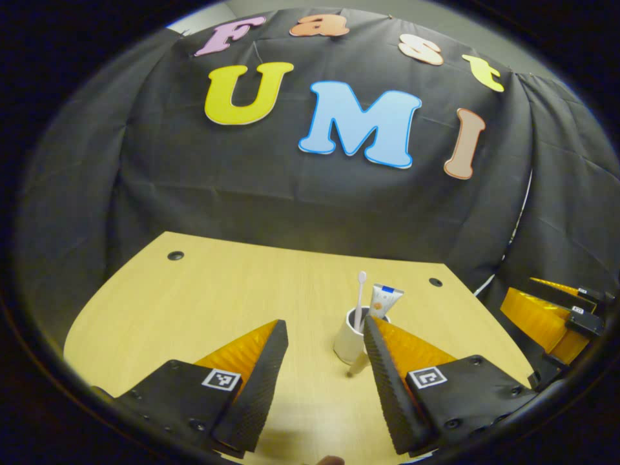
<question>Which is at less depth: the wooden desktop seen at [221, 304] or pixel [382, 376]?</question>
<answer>Pixel [382, 376].</answer>
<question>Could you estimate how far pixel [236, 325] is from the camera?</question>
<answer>375 millimeters.</answer>
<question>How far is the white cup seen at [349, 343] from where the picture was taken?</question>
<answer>304 millimeters.</answer>
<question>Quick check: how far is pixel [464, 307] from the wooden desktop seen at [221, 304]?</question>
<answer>749 millimeters.</answer>
